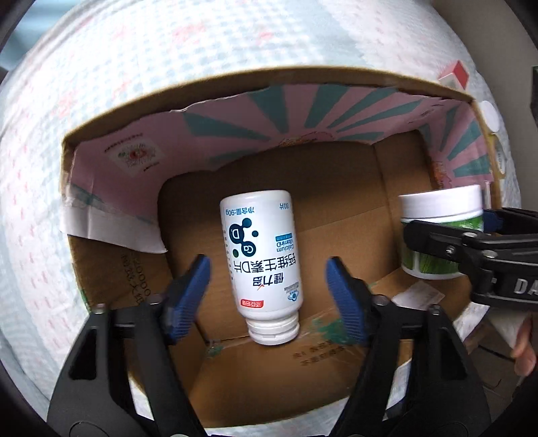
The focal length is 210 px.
I'm curious how wide the white calcium bottle @ (260, 237) is.
Something like 0.044 metres.
Could you figure out which of the white calcium bottle @ (260, 237) and the cardboard box @ (344, 188) is farther away?
The cardboard box is the farther one.
How far apart are the white lid @ (419, 205) and the patterned cloth @ (212, 40) in real space, point to point?
They're about 0.245 metres apart.
